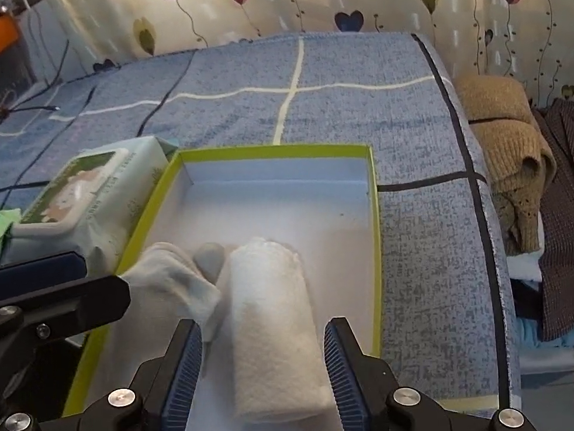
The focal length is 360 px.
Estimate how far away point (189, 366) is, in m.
0.098
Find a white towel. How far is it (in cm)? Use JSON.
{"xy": [282, 380], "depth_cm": 15.9}
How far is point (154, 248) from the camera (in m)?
0.193
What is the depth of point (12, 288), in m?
0.135
